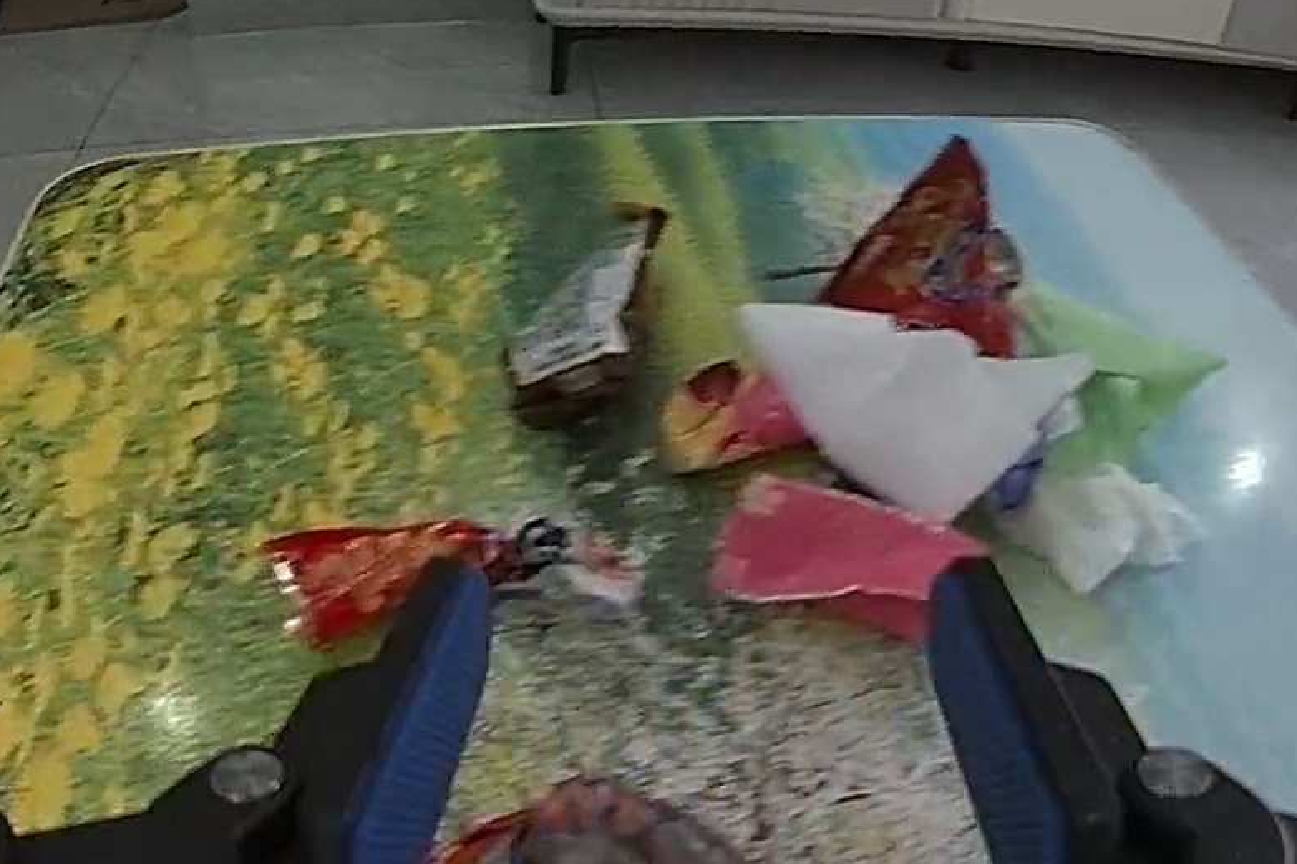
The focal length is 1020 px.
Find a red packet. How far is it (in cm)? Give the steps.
Location: (793, 544)
Opposite edges: (834, 610), (862, 496)
Apparent span = sqrt((862 - 834)^2 + (610 - 496)^2) = 117 px
Actual span: about 3.2 cm
Depth = focal length * actual span / apparent span = 1020 * 3.2 / 117 = 27.9 cm
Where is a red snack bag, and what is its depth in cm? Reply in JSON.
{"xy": [932, 261], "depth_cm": 37.3}
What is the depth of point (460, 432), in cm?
32.8
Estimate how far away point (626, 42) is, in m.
1.67
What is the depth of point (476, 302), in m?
0.38
